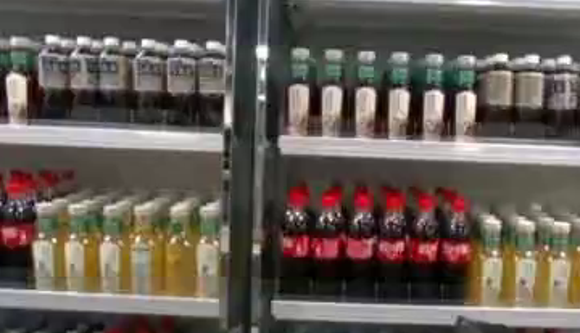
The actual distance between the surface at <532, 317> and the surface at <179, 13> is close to 112 cm.
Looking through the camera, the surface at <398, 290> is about 116 cm away.
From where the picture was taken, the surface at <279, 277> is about 118 cm away.
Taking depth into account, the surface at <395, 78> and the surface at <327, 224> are 36 cm apart.
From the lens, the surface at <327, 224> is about 118 cm away.
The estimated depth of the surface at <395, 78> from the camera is 121 cm.
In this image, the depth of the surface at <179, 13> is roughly 142 cm.
